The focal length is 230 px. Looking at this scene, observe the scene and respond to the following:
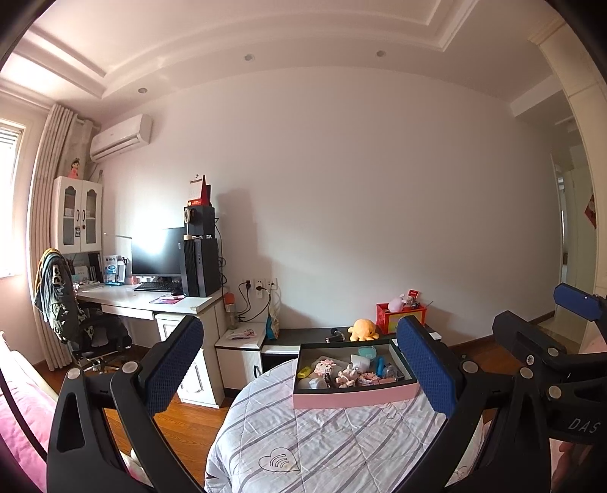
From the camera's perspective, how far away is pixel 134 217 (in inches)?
68.31

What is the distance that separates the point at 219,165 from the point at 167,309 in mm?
1139

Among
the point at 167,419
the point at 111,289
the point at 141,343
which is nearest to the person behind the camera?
the point at 167,419

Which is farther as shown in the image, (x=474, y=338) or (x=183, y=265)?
(x=474, y=338)

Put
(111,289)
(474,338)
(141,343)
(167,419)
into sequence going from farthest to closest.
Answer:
(141,343) → (474,338) → (111,289) → (167,419)

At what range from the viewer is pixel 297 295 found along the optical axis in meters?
1.68

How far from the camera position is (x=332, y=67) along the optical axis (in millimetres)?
1614

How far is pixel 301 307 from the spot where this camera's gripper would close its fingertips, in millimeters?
1596

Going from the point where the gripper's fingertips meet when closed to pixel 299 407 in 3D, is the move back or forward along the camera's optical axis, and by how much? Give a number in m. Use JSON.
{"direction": "forward", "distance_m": 0.302}

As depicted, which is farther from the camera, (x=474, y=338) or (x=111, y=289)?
(x=474, y=338)

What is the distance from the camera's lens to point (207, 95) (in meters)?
1.67

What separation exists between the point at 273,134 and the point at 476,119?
6.675ft

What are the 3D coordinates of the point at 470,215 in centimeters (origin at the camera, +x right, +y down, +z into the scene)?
(148.6, -29.0, 160.1)

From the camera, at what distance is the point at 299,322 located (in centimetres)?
168.2

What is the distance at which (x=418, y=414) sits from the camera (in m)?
0.35

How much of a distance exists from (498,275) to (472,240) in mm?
501

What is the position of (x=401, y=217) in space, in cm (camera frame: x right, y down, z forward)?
(78.3, -24.3, 163.4)

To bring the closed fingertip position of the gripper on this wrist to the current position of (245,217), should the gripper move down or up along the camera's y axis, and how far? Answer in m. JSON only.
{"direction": "up", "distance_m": 0.268}

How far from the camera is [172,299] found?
1292mm

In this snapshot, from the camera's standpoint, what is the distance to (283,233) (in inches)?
65.85

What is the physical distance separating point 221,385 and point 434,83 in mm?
3158

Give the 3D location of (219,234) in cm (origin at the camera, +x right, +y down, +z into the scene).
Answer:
(-59.6, -11.1, 169.3)

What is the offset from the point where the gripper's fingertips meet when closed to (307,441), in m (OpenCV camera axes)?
(0.018, 0.323, 0.197)

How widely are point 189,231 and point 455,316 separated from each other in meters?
2.18

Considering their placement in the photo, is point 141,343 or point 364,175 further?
point 141,343

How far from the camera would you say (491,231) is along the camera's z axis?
158.9 centimetres

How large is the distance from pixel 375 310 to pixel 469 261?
0.96m
